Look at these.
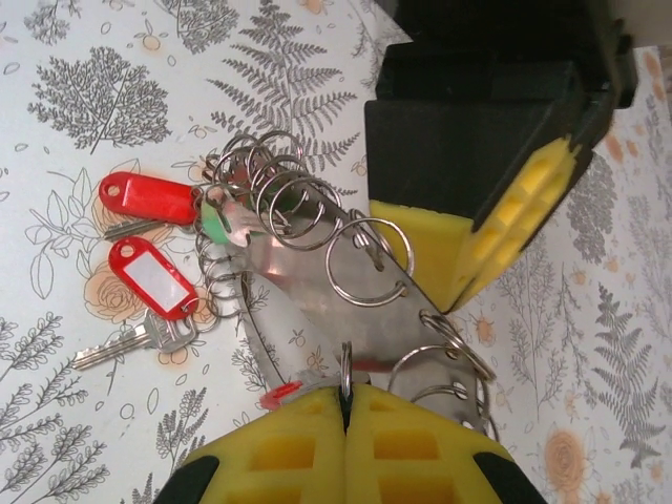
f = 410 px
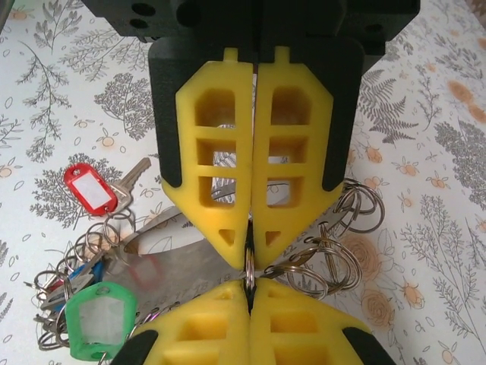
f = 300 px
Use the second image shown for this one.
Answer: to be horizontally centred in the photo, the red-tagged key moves right.
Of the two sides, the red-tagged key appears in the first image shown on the left.
